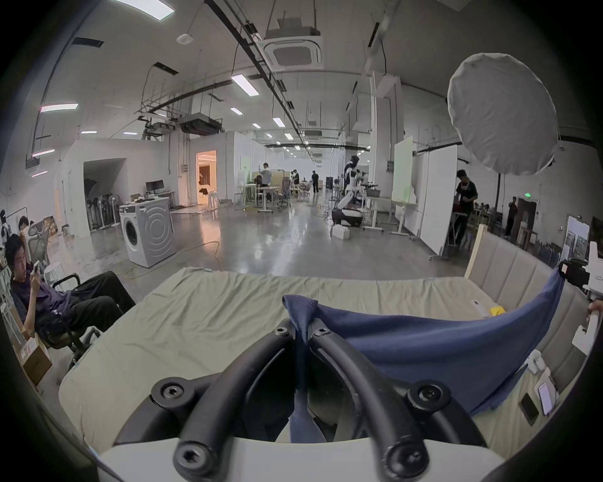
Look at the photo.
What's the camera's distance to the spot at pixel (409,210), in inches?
That's 145.4 inches.

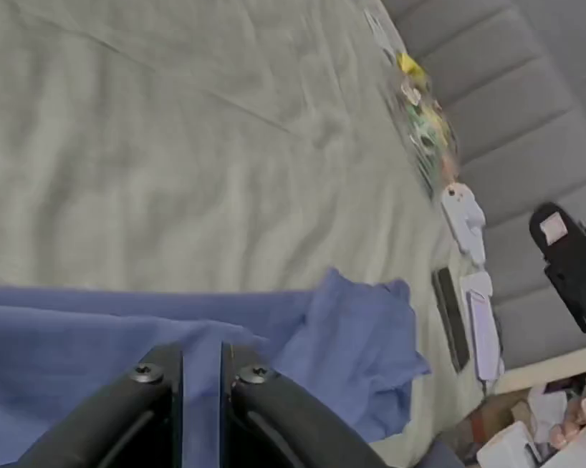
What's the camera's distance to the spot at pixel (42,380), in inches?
That's 6.2 inches.

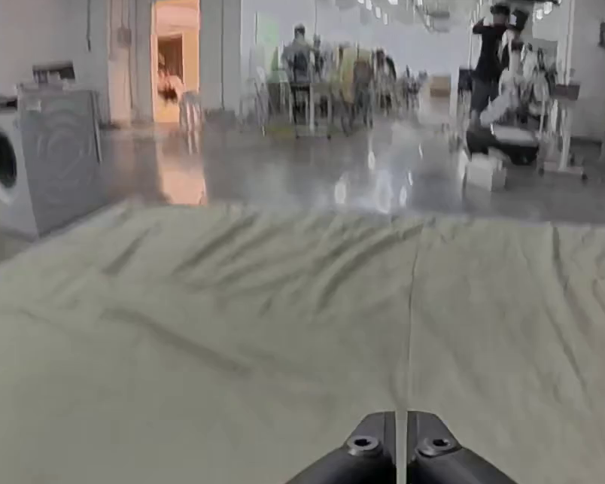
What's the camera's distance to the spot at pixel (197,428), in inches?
That's 16.7 inches.

